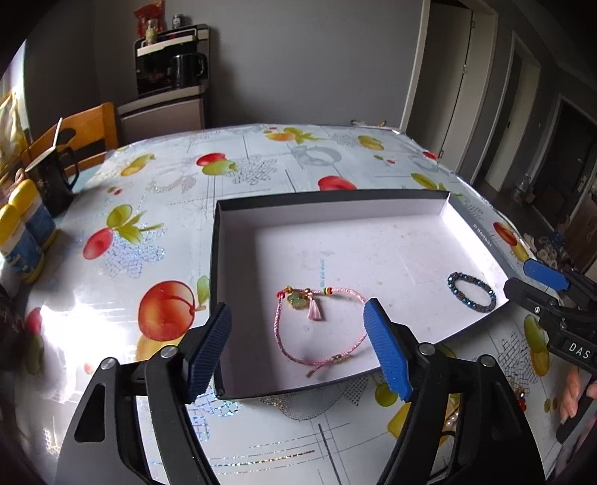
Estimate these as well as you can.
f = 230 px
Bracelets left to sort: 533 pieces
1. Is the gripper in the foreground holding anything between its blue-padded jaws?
No, its jaws are open and not holding anything.
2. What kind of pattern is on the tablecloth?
Colourful fruit print
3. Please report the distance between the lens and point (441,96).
The z-distance from the camera to point (441,96) is 1531 millimeters.
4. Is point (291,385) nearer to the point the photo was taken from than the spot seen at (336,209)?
yes
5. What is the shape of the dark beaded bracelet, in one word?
Round
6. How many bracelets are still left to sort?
533 pieces
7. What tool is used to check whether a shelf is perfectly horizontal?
A spirit level
